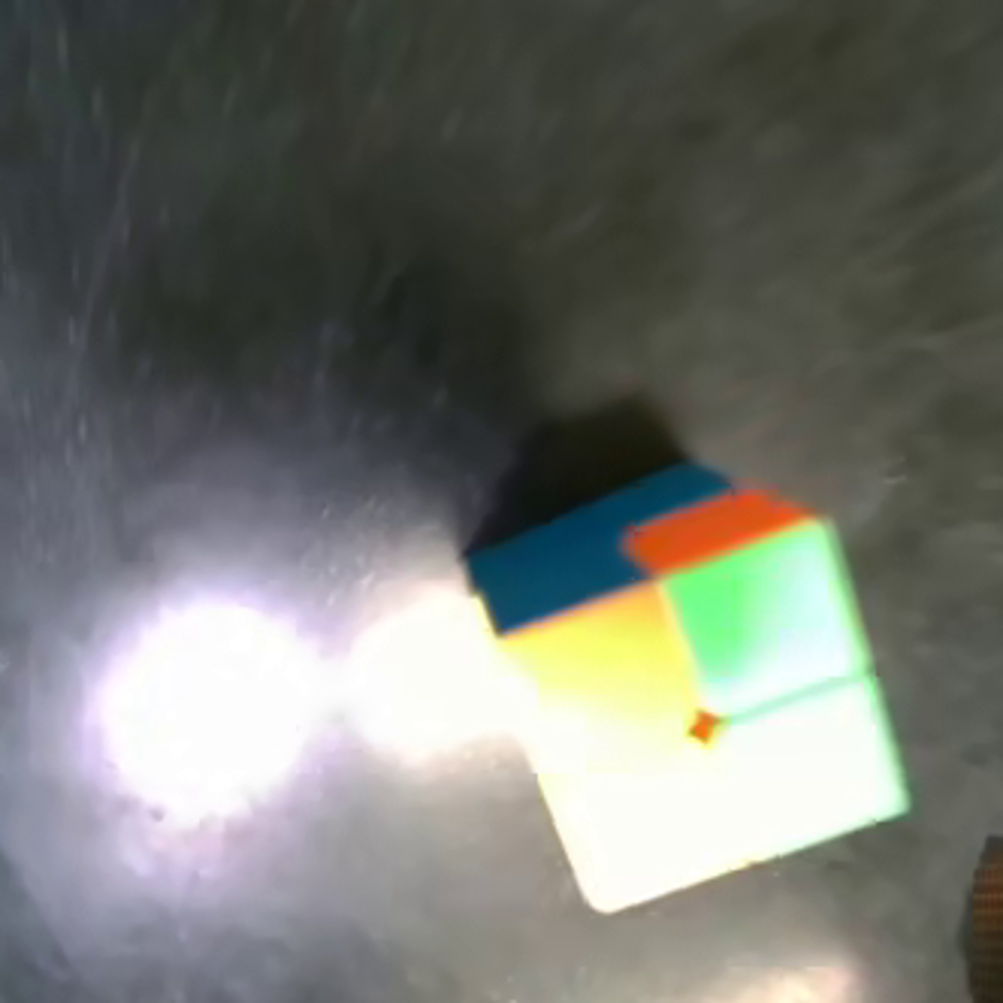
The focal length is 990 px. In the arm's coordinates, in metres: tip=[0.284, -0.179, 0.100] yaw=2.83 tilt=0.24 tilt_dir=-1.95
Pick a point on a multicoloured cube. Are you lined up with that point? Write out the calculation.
Multicoloured cube: at (696, 711)
Where the gripper would land: (388, 577)
Gap right in the picture ≈ 0.047 m
Gap up in the picture ≈ -0.006 m
Picture right, in the arm's axes = (cos(yaw), sin(yaw)) = (cos(2.83), sin(2.83)) = (-0.952, 0.307)
Picture up, in the arm's axes = (-sin(yaw), cos(yaw)) = (-0.307, -0.952)
Move = gap right × picture right + gap up × picture up = 0.047 × (-0.952, 0.307) + (-0.006) × (-0.307, -0.952) = (-0.043, 0.020) m
Goal = tip + move = (0.284, -0.179) + (-0.043, 0.020) = (0.241, -0.159) m
Distance to move = √((-0.043)² + 0.020²) = 0.047 m
Lined up (within 0.02 m)? 0.047 ≥ 0.02, so no
